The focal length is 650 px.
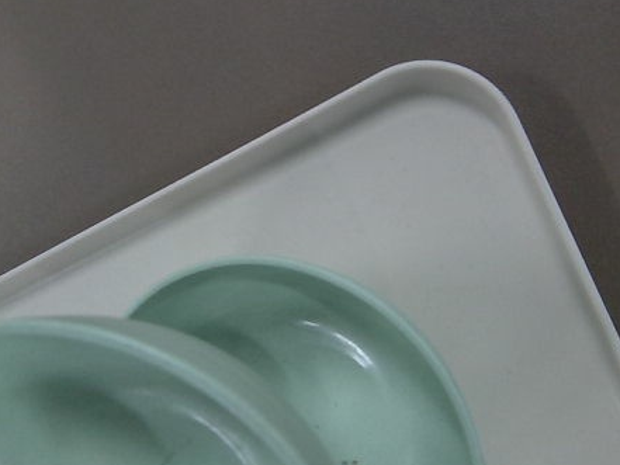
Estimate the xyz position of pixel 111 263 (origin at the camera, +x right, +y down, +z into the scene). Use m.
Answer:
(-0.086, 0.013, 0.280)

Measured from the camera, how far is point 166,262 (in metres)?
0.270

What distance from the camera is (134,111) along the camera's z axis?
0.272 meters

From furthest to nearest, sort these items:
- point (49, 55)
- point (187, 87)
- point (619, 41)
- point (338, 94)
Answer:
point (49, 55) > point (187, 87) > point (338, 94) > point (619, 41)

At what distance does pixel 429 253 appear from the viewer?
231mm

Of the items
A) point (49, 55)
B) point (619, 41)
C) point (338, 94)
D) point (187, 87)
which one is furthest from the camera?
point (49, 55)

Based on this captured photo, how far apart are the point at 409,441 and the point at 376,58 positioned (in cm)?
13.5

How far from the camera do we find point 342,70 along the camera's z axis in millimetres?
240

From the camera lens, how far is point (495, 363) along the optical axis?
0.226 meters

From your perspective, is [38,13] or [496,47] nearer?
[496,47]

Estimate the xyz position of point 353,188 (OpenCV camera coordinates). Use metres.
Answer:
(0.016, -0.016, 0.239)

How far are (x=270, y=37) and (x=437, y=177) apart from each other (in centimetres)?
8.4

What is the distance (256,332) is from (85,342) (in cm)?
7.0

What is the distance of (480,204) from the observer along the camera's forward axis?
0.735 ft

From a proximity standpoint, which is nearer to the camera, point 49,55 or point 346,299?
point 346,299

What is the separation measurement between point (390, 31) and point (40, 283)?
189mm

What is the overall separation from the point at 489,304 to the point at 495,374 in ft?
0.081

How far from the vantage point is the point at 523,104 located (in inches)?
8.64

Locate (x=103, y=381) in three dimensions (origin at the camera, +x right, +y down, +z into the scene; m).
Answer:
(-0.060, 0.044, 0.189)

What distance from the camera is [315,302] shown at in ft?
0.739

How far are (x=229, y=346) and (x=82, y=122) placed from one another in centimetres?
12.3

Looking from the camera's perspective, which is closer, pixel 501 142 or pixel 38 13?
pixel 501 142

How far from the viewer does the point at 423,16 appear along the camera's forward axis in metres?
0.229
